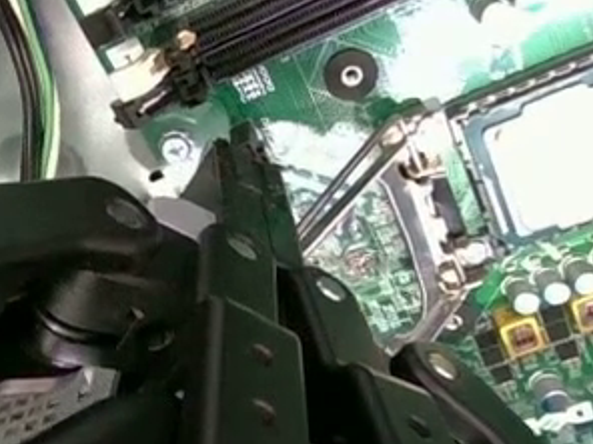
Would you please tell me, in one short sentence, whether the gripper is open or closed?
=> The gripper looks closed, with its fingertips together.
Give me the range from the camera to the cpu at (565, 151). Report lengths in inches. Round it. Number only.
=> 7
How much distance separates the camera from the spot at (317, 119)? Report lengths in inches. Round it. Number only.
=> 7
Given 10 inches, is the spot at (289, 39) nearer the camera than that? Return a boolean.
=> True
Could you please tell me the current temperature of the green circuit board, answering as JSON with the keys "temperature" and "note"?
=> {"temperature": null, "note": "The temperature can't be told from the photo."}
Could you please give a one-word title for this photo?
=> Electronics
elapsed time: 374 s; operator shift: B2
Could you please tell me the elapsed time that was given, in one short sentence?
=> The elapsed time given is 374 s.
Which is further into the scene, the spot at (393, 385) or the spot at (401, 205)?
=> spot at (401, 205)
